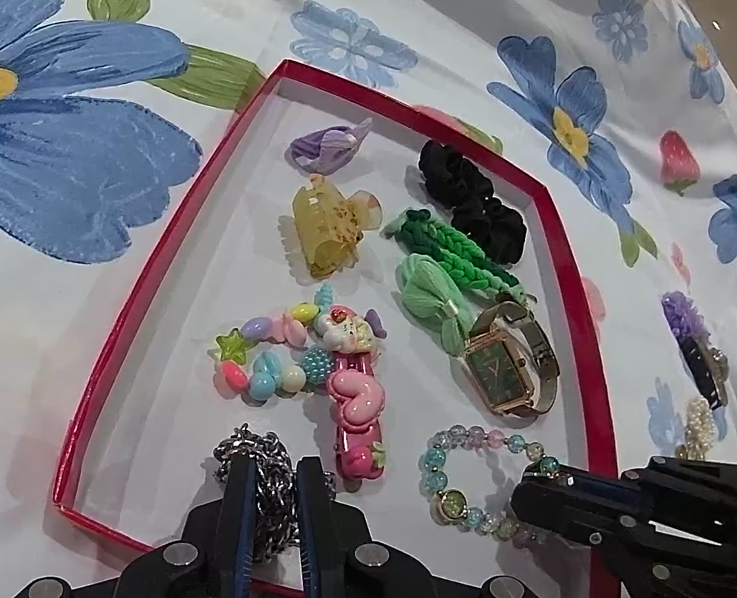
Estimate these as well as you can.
**If you measured from the camera, would point <291, 242> or point <289, 569> be closer?**
Point <289, 569>.

**How far off is point <416, 129> from whoever took this picture? No need to be exact.**
Around 0.29 meters.

**Which has more distance from the camera: point <31, 280> or point <563, 209>?**
Point <563, 209>.

**Does point <231, 518> or point <574, 275> sit farther from the camera?**
Point <574, 275>.

